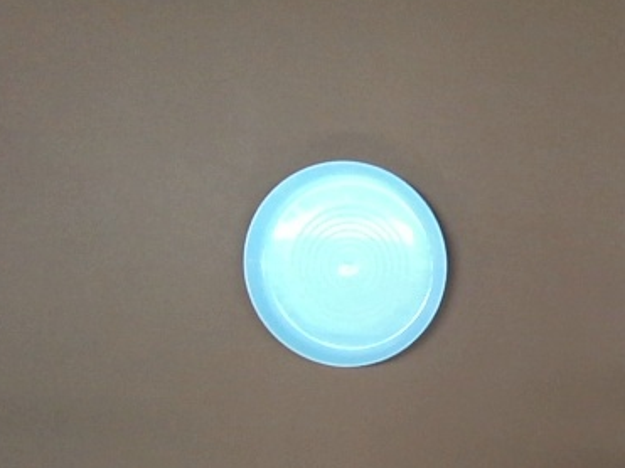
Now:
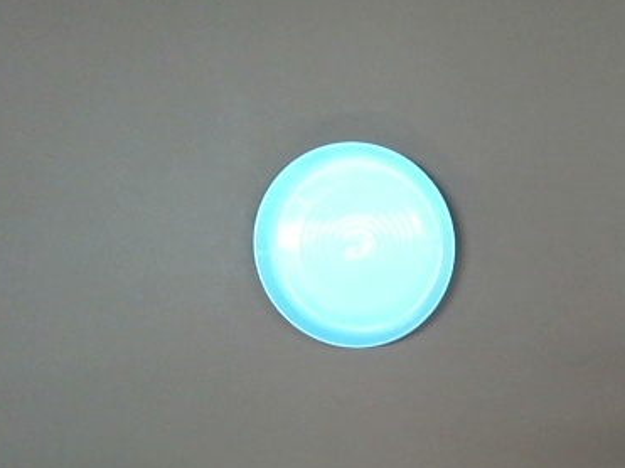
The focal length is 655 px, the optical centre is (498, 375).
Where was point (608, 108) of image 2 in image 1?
[616, 169]
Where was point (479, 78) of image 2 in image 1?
[494, 119]
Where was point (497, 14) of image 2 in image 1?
[521, 60]
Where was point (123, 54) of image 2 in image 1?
[142, 38]
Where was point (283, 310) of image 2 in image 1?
[265, 317]
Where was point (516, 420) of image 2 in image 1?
[481, 459]
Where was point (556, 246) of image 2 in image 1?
[546, 295]
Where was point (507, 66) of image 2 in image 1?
[524, 112]
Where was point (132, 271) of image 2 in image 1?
[117, 255]
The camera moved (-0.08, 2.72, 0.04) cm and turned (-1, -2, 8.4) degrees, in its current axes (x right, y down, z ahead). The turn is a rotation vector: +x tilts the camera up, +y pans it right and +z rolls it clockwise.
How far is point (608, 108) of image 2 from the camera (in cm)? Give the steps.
Match in image 1: (616, 169)
Lens distortion: small
With the camera's turn undone = (616, 169) rotated by (1, 2, -8.4) degrees = (608, 138)
Parallax in y = 138 - 108 = 30 px
Pixels from centre = 138 - 375 = -237 px
Depth = (focal length * move down - pixels from centre * move ahead) / parallax = (655 * 2.72 - (-237) * 0.04) / 30 = (1781.6 - (-9.48)) / 30 = 1791.08 / 30 = 59.7 cm
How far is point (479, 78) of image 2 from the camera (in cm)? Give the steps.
Match in image 1: (494, 119)
Lens distortion: small
With the camera's turn undone = (494, 119) rotated by (1, 2, -8.4) degrees = (478, 108)
Parallax in y = 108 - 78 = 30 px
Pixels from centre = 108 - 375 = -267 px
Depth = (focal length * move down - pixels from centre * move ahead) / parallax = (655 * 2.72 - (-267) * 0.04) / 30 = (1781.6 - (-10.68)) / 30 = 1792.28 / 30 = 59.7 cm
